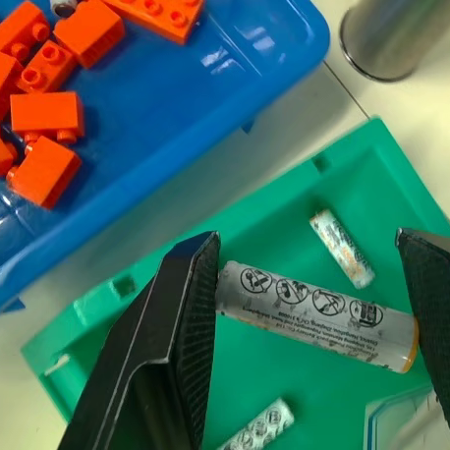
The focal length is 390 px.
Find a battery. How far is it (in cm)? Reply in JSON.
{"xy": [316, 315], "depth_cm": 9.6}
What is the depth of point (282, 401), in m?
0.199
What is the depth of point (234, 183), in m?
0.222
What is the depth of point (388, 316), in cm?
9.6
